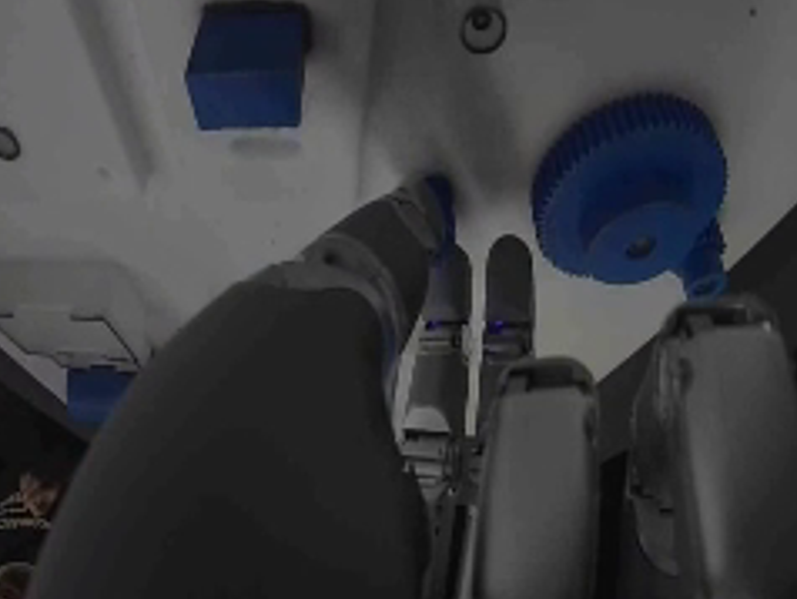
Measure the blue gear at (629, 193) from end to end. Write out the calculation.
True size ~ 4.7 cm
Edge pixels: (629, 95), (629, 282)
Apparent size = 282 - 95 = 187 px
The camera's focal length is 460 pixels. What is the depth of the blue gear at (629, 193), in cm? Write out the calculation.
Distance = focal length * true size / apparent size = 460 * 4.7 / 187 = 11.6 cm
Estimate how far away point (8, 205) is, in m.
0.14
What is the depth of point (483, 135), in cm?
11.8
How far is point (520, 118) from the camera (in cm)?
11.2
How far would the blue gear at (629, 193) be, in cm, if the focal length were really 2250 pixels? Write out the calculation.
Distance = focal length * true size / apparent size = 2250 * 4.7 / 187 = 56.6 cm
